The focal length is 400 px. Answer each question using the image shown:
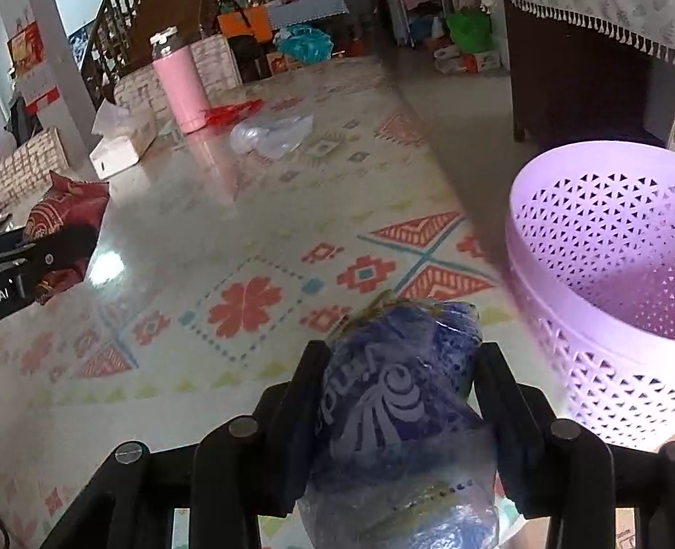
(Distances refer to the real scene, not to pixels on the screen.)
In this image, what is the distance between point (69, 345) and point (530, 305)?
36.8 cm

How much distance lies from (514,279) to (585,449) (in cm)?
16.5

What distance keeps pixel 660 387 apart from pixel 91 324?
0.417 meters

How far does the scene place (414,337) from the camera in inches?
4.18

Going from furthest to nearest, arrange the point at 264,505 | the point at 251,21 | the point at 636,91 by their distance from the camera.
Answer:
the point at 251,21 > the point at 636,91 > the point at 264,505

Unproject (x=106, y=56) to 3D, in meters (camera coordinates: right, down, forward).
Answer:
(-2.410, -2.057, 3.049)

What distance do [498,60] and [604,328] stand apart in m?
3.181

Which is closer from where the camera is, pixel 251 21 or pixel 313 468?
pixel 313 468

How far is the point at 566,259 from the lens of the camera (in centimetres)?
32.2

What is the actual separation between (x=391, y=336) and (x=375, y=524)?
0.050 meters

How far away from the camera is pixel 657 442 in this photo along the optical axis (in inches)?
7.89

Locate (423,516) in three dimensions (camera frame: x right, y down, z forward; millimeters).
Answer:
(17, 53, 74)

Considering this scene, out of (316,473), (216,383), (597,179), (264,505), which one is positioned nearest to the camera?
(264,505)

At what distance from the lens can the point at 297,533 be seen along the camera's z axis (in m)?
0.150

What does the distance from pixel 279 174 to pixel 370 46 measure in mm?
4042

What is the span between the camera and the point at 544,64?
3.989 ft

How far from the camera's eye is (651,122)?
4.162 ft

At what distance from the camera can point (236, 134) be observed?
0.453m

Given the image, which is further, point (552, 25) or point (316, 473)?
point (552, 25)

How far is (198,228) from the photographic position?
369 mm

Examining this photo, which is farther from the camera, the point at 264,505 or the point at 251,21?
the point at 251,21

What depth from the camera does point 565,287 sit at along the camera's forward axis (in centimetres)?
16.4

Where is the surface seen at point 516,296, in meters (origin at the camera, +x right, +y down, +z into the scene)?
(0.101, 0.013, 0.210)
